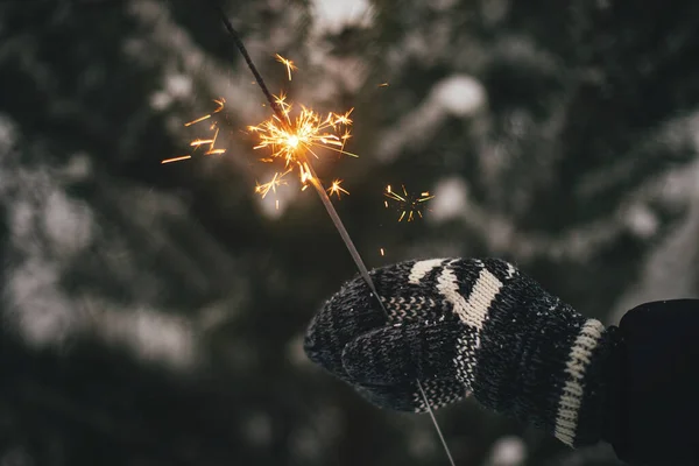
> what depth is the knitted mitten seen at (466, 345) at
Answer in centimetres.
Approx. 40.9 cm
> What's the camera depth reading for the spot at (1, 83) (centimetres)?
Approx. 59.8 cm
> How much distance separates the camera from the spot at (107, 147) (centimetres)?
Approx. 60.8 cm
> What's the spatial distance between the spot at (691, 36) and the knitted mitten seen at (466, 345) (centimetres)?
Approx. 38.9 cm
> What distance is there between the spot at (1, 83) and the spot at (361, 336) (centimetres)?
Approx. 44.3 cm
